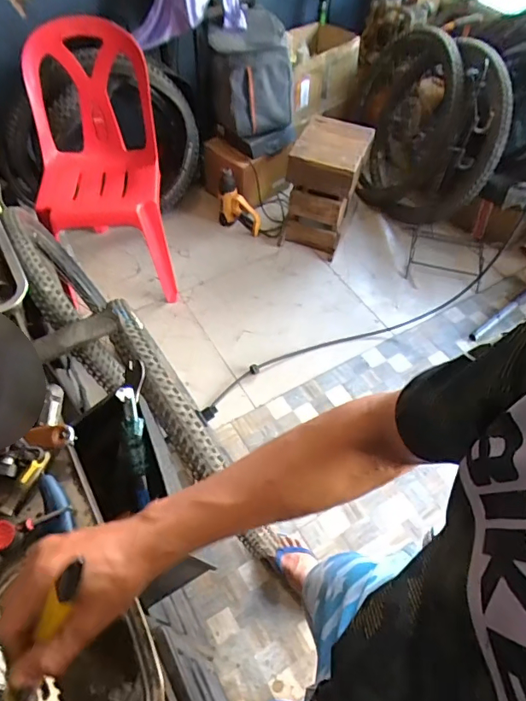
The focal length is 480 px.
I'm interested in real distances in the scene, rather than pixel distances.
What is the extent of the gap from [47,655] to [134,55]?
1640 mm

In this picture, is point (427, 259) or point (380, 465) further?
point (427, 259)

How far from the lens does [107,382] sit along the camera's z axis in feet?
3.58

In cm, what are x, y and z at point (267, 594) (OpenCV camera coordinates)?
(1.2, 64.7, 127.2)

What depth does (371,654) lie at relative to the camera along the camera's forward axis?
356 mm

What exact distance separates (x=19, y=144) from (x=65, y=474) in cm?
160.6

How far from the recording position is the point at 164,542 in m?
0.39

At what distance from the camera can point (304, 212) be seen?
1.85 m

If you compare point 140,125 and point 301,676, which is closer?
point 301,676

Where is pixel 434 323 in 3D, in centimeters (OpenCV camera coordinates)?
(61.2, -9.7, 172.8)

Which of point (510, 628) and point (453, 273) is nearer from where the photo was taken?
point (510, 628)

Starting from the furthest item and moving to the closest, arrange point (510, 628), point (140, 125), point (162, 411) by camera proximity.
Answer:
point (140, 125)
point (162, 411)
point (510, 628)

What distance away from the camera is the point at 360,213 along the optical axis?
6.620 feet

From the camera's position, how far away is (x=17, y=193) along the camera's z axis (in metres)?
1.86

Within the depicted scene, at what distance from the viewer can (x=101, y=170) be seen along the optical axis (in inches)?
64.53

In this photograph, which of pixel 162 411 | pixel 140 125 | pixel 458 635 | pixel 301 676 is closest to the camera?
pixel 458 635

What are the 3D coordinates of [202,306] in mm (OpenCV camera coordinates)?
(-227, -167, 1821)

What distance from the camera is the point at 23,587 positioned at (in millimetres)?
351

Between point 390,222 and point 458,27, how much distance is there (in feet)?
2.38

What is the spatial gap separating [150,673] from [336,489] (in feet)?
0.82

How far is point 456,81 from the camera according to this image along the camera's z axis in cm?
200.1

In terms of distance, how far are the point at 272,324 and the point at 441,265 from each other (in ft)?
2.38

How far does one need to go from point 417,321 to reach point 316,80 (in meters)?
1.07
